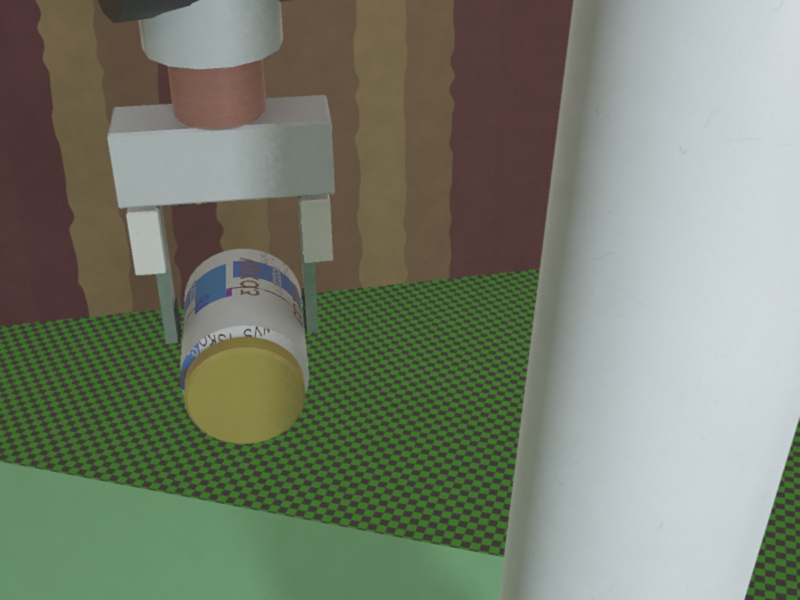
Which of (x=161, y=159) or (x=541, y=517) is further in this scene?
(x=161, y=159)

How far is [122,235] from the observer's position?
2.609m

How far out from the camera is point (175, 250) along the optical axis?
2.656m

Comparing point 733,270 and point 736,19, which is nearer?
point 736,19

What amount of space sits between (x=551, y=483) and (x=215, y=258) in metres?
0.463

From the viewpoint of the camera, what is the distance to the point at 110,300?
268.2 centimetres

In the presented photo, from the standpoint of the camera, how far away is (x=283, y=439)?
2.263 m

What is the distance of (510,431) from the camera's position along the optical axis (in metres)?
2.283

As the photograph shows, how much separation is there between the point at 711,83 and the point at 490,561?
68.2 cm

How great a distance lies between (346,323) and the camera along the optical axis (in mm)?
2660

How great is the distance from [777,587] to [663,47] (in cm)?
184.0

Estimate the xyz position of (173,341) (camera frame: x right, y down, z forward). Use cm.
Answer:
(-14.1, 2.6, 70.2)

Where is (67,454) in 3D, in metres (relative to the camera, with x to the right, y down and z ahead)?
(-0.654, 0.304, 2.222)

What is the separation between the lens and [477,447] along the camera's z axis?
2237 millimetres

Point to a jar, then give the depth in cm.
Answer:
(243, 347), 65.3 cm

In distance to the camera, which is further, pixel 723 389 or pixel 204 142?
pixel 204 142

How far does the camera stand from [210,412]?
26.48 inches

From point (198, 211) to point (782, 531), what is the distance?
4.721 ft
